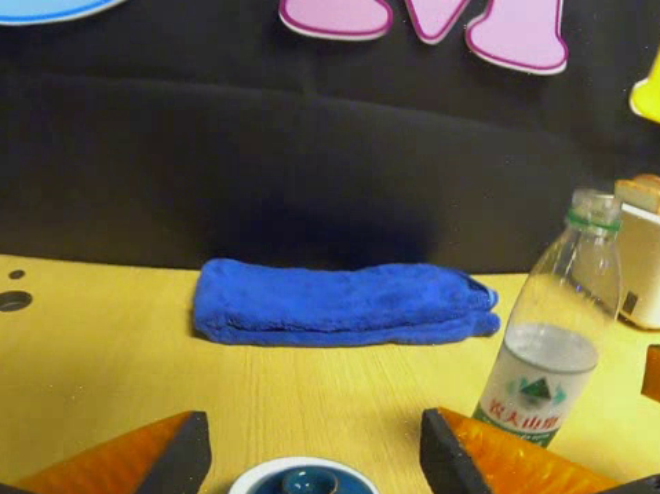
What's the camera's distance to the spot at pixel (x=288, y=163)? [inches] Depth: 19.2 in.
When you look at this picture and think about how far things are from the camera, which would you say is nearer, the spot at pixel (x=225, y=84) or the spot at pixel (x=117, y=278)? The spot at pixel (x=225, y=84) sits closer.
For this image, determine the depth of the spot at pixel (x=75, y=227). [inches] 20.2 in, roughly.
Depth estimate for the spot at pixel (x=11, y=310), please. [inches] Maybe 16.4 in.
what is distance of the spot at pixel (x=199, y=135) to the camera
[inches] Roughly 17.8 in from the viewpoint.
